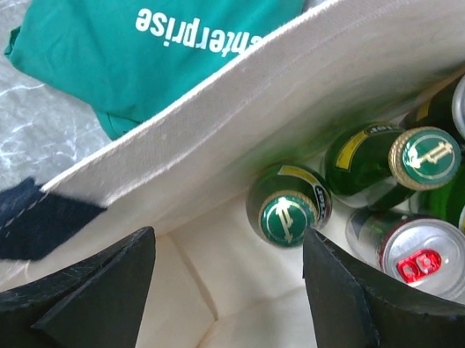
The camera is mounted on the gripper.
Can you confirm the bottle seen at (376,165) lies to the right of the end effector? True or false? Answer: True.
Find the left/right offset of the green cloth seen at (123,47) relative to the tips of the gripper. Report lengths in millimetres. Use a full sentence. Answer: The left/right displacement of the green cloth relative to the tool tip is 102 millimeters left.
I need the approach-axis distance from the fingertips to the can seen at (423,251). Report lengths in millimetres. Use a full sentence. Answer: The forward distance from the fingertips along the gripper's pointing direction to the can seen at (423,251) is 23 millimeters.
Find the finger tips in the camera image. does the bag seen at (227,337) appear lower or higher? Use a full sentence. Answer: In the camera image, the bag seen at (227,337) appears lower than the finger tips.
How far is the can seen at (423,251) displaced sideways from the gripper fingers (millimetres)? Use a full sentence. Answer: Measured sideways from the fingers, the position of the can seen at (423,251) is 114 millimeters right.
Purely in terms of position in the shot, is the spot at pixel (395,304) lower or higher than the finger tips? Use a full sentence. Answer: In the shot, the spot at pixel (395,304) appears lower than the finger tips.
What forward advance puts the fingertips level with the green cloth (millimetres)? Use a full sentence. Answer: Looking down the gripper's axis, the fingertips are behind the green cloth by 223 millimeters.
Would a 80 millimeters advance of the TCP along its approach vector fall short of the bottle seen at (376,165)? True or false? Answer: False.
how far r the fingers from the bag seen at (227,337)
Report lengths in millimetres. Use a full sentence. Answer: The straight-line distance between the gripper tips and the bag seen at (227,337) is 189 millimeters.
